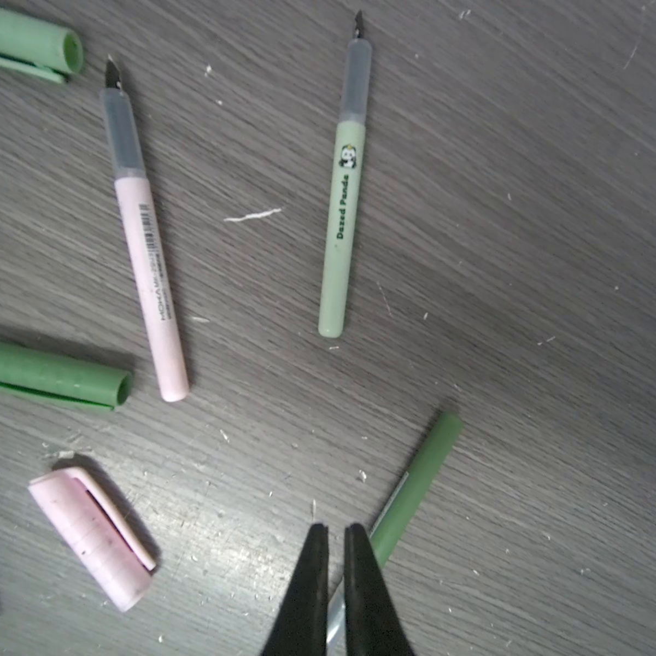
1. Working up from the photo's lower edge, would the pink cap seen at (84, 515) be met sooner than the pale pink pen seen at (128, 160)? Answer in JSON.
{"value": "yes"}
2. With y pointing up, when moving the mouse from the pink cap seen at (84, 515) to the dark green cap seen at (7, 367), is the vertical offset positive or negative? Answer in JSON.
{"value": "positive"}
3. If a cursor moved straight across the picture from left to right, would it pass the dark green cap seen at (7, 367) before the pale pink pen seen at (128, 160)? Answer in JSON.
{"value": "yes"}
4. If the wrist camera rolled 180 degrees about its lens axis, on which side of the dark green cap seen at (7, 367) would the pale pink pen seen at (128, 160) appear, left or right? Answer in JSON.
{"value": "left"}
